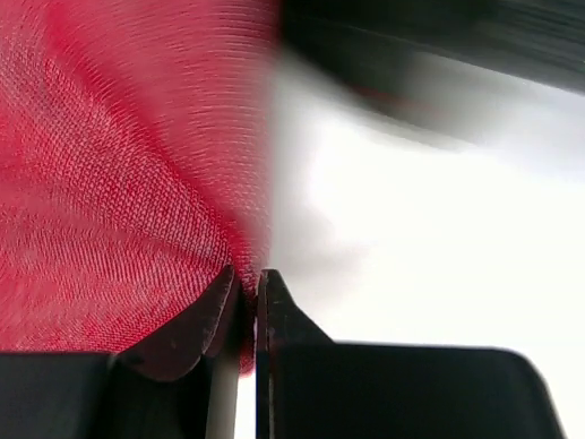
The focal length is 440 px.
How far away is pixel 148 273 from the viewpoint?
159 mm

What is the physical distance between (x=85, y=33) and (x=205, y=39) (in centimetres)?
4.1

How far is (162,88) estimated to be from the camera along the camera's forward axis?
148 millimetres

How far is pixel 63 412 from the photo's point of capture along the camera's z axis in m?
0.036

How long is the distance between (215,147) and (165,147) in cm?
1.8

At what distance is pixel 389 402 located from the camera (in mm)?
32

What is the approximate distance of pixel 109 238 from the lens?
0.521 ft

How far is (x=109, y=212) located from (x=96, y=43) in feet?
0.191

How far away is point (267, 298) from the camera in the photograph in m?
0.109

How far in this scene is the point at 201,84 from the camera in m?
0.148

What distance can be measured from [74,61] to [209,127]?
0.052m

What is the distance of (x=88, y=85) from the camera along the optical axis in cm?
14.8

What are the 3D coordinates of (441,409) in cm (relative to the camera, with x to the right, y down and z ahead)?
(1.1, 1.3, 3.2)

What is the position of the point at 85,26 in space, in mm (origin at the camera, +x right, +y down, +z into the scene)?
(-70, -65, 145)

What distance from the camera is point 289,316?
0.324 ft

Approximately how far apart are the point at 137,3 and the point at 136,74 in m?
0.022

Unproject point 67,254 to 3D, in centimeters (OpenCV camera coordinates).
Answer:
(-8.5, 1.3, 16.1)

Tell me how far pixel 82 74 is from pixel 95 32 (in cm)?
1.5
